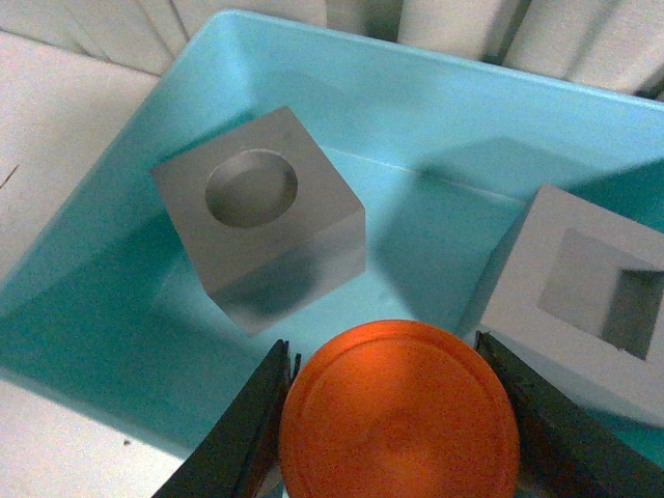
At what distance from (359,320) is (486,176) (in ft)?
0.46

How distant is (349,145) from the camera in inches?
12.90

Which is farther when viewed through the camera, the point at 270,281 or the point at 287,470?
the point at 270,281

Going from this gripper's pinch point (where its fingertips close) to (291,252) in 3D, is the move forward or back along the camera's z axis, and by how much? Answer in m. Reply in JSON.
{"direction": "forward", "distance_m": 0.110}

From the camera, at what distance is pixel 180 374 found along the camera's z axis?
25.6 centimetres

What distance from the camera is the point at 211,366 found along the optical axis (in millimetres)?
258

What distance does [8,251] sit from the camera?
0.31 m

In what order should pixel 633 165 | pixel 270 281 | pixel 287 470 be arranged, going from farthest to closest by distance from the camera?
1. pixel 633 165
2. pixel 270 281
3. pixel 287 470

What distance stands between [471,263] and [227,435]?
9.74 inches

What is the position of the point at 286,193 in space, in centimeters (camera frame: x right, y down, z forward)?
(-2.5, -3.4, 23.1)

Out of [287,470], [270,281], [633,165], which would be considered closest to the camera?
[287,470]

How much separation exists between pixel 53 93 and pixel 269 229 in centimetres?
31.2

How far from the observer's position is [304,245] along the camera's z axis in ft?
0.69

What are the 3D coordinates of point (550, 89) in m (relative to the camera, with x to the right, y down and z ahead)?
(0.121, -0.092, 0.228)

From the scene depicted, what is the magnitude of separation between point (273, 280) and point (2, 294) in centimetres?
12.0

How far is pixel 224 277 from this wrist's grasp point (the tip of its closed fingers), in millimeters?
118

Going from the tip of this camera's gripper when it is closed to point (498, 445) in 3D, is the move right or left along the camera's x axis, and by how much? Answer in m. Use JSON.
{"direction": "right", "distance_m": 0.022}

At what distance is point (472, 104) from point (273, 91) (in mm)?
143

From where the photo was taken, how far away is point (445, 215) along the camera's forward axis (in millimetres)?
306

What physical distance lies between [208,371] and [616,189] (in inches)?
11.24

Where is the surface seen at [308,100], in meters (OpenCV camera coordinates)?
(-0.017, -0.112, 0.301)

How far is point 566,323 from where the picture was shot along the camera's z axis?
0.612ft

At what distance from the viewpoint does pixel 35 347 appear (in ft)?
0.64

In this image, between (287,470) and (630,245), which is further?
(630,245)

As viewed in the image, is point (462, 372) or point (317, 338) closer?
point (462, 372)

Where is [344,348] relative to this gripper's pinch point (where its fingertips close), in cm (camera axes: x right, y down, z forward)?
(-0.5, -0.4, -1.7)

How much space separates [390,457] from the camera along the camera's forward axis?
76mm
